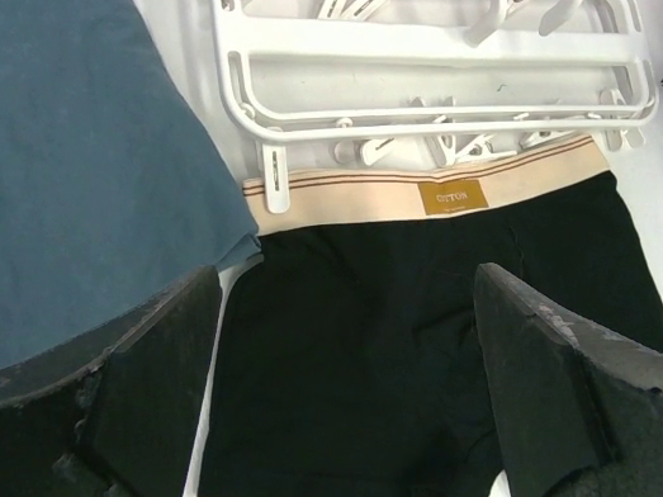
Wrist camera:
The underwear at pixel (x=354, y=419) lies roughly 0.21 m from the fingertips.
The fingertips would come level with the beige waistband after a forward move of 0.15 m.
Horizontally, the blue-grey cloth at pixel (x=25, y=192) is offset from the gripper to the left.
